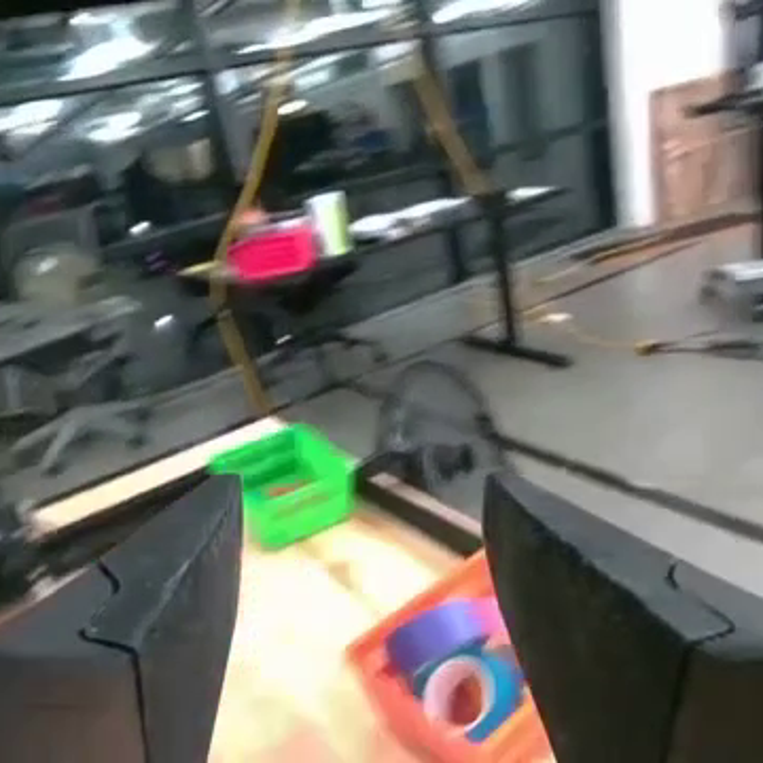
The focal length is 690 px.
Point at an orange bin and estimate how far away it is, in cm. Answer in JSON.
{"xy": [471, 575], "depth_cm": 47.7}
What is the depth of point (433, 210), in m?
3.031
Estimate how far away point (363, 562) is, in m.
0.610
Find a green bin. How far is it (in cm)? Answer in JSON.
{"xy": [291, 467], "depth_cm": 78.5}
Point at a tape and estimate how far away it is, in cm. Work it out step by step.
Pixel: (448, 628)
Opposite edges: (394, 664), (478, 610)
Size in pixels = √((478 − 394)² + (664 − 610)²) = 100 px
Real size ≈ 5.9 cm
Depth = focal length × real size ÷ size in pixels = 690 × 5.9 ÷ 100 = 40.7 cm
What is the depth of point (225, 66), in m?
3.862
